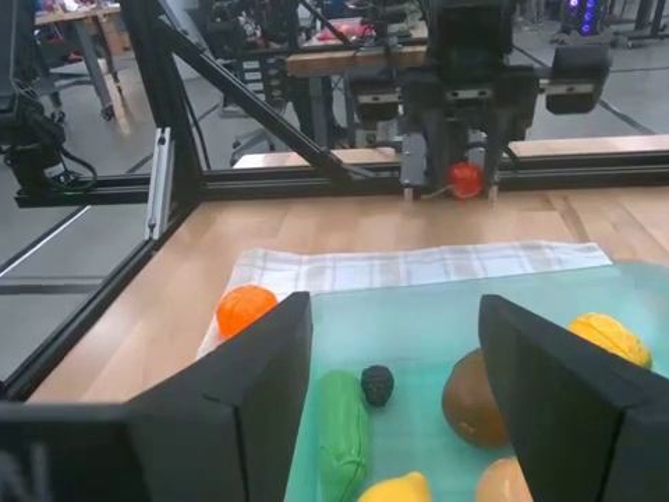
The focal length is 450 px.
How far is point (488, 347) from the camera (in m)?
0.101
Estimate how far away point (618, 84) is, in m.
4.010
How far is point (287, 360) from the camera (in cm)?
8.1
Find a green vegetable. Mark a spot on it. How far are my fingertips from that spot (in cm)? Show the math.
Where the fingertips would meet: pixel (396, 325), depth ≈ 10.9 cm
Green vegetable: pixel (343, 424), depth ≈ 26.8 cm
Ahead = object depth - fingertip depth = 26.8 - 10.9 = 15.9 cm
Right of the fingertips ≈ -1.6 cm
Down from the fingertips ≈ 8.6 cm
Distance = √(ahead² + right² + down²) = √(15.9² + (-1.6)² + 8.6²) = 18.1 cm
